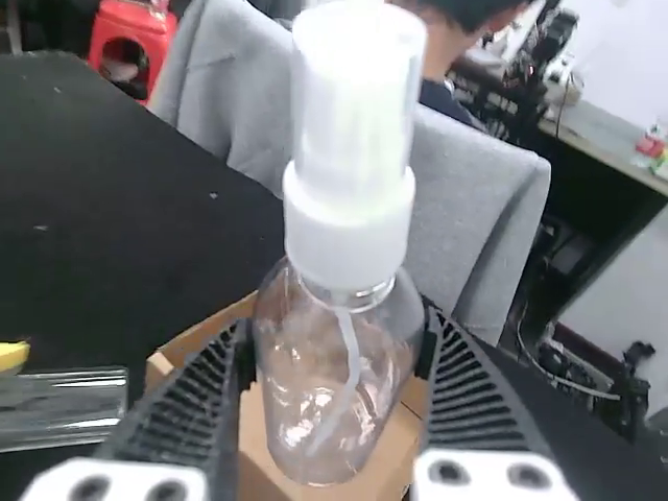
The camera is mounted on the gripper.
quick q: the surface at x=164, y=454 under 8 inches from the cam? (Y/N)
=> Y.
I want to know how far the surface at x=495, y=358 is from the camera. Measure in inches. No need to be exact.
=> Approximately 17 inches.
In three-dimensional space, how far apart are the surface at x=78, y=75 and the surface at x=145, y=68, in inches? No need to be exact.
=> Approximately 34 inches.
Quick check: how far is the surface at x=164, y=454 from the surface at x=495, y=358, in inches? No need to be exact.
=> Approximately 16 inches.
